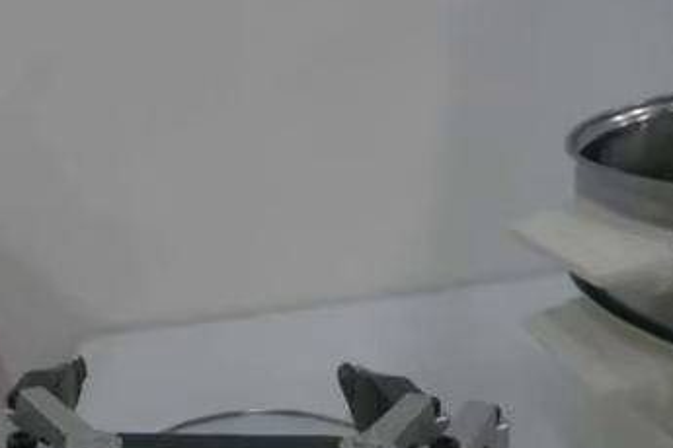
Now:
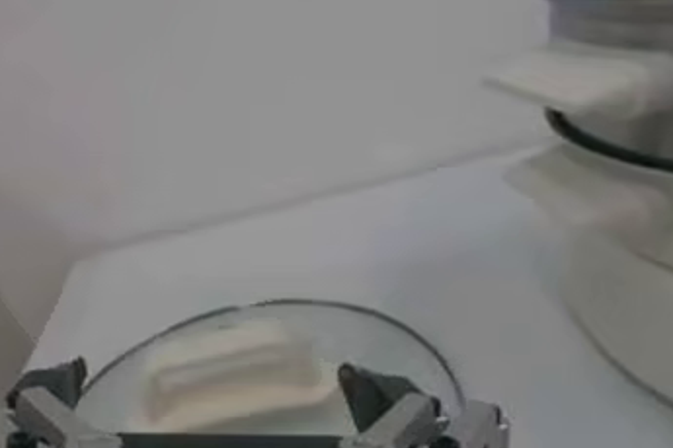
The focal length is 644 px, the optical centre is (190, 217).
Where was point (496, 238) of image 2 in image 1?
[508, 370]
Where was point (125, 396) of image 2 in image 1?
out of view
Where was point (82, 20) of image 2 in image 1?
[118, 109]
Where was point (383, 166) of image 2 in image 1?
[398, 279]
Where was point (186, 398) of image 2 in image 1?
out of view
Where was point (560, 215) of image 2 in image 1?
[579, 376]
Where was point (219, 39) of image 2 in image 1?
[248, 141]
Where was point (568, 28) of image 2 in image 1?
[593, 191]
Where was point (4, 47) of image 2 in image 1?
[40, 127]
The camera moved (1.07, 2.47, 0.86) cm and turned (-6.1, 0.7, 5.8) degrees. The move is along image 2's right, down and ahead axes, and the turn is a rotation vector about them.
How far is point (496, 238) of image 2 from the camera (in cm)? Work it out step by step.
In image 1: (508, 370)
Lens distortion: small
Without the rotation = (508, 370) rotated by (6.1, -0.7, -5.8) degrees = (503, 267)
Shift in y = 267 − 238 = 29 px
Pixels from centre = 267 − 217 = 50 px
Depth = (focal length × move down − pixels from centre × move ahead) / shift = (644 × 2.47 − 50 × 0.86) / 29 = (1590.68 − 43) / 29 = 1547.68 / 29 = 53.4 cm
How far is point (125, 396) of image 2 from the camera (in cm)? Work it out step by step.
In image 1: out of view, so can't triangulate
Depth by eye ≈ 48.6 cm
